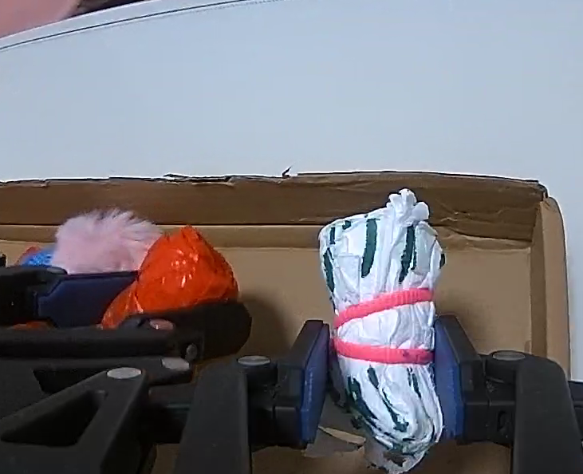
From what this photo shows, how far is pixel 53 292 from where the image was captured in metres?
0.191

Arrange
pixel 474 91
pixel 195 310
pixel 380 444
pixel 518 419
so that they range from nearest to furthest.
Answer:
1. pixel 518 419
2. pixel 380 444
3. pixel 195 310
4. pixel 474 91

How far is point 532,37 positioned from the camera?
278mm

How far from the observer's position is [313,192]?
0.221 m

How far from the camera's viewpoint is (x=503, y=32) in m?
0.283

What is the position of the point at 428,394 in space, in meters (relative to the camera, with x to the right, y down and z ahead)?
(0.028, 0.033, 0.118)

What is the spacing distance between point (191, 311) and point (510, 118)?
173mm

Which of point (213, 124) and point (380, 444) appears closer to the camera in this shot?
point (380, 444)

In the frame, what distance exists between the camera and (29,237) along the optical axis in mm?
283

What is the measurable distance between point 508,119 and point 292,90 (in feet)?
0.365

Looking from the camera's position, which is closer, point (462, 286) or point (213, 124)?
point (462, 286)

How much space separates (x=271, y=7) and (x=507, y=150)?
0.555ft

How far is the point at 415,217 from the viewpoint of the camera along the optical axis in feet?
0.432

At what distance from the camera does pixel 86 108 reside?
0.341 m

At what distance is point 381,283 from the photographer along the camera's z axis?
0.414 feet

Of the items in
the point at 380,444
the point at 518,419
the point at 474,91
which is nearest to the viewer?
the point at 518,419

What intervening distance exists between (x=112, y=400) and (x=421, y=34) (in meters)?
0.265

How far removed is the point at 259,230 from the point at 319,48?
121 mm

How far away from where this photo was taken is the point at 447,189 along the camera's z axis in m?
0.198

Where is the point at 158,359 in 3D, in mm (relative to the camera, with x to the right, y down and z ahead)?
(-40, 36, 168)

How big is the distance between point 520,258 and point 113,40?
294mm

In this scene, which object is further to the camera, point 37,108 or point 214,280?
point 37,108

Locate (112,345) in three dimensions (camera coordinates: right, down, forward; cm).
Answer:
(-5.2, 3.2, 16.4)
